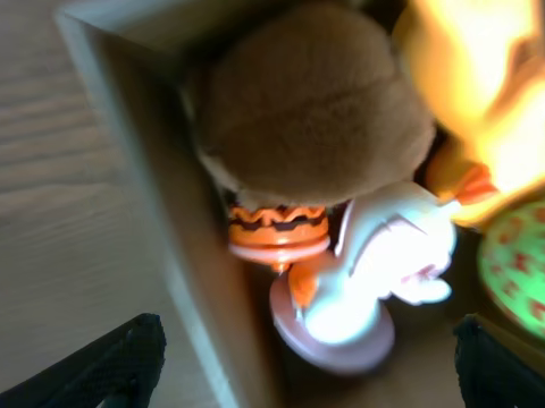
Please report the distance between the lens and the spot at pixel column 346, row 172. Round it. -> ~14 centimeters
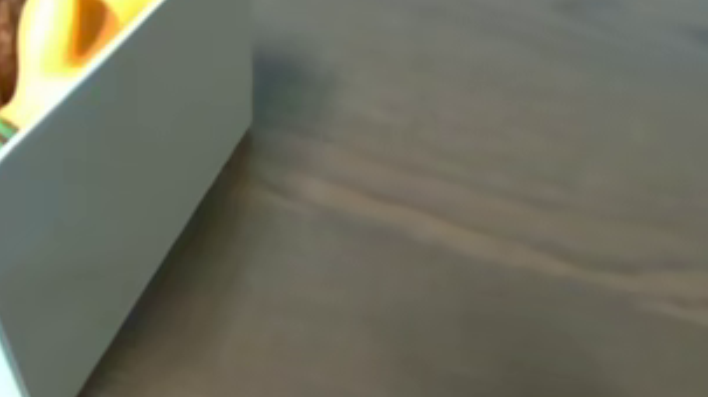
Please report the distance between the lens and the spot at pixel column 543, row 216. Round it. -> ~35 centimeters
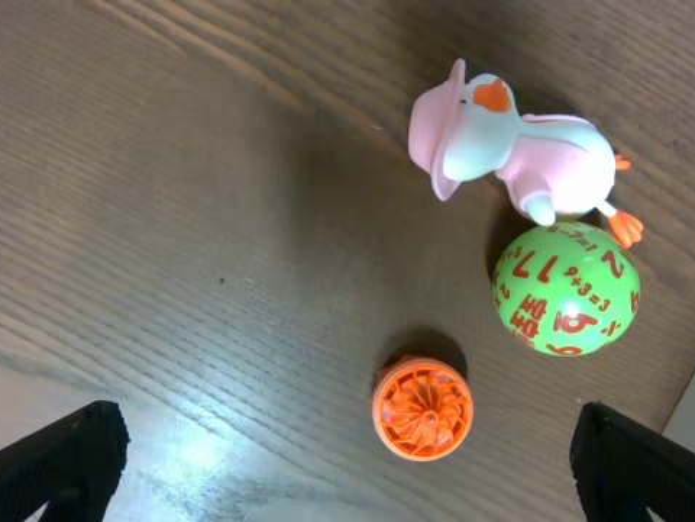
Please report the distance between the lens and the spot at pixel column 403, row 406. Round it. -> ~24 centimeters
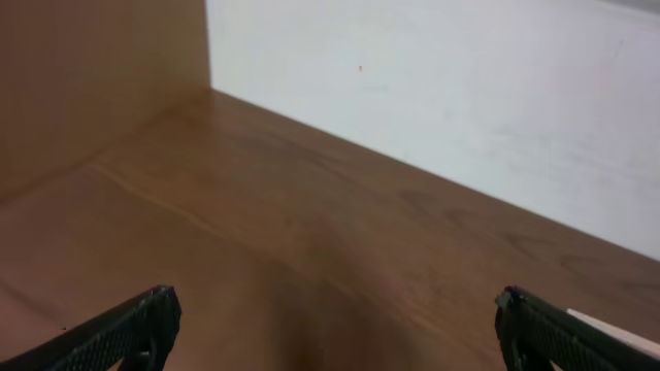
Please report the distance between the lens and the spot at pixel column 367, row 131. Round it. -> ~70 centimeters
